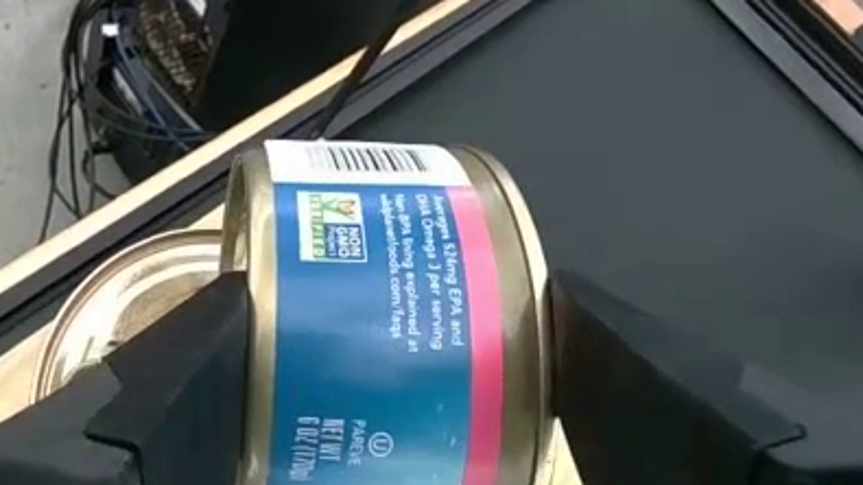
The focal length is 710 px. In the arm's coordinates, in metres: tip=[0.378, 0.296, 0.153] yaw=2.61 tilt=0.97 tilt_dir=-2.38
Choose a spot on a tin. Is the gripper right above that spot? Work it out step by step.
Tin: pixel (387, 348)
Going straight down, the gripper lands at: (397, 315)
Offset right in the picture ≈ -0.007 m
Offset up in the picture ≈ -0.010 m
Picture right, in the arm's axes = (cos(yaw), sin(yaw)) = (cos(2.61), sin(2.61)) = (-0.862, 0.507)
Picture up, in the arm's axes = (-sin(yaw), cos(yaw)) = (-0.507, -0.862)
Move = offset right × picture right + offset up × picture up = -0.007 × (-0.862, 0.507) + (-0.010) × (-0.507, -0.862) = (0.011, 0.005) m
Target = tip + move = (0.378, 0.296) + (0.011, 0.005) = (0.389, 0.301) m
Distance to move = √(0.011² + 0.005²) = 0.012 m
Lined up (within 0.02 m)? 0.012 < 0.02, so yes
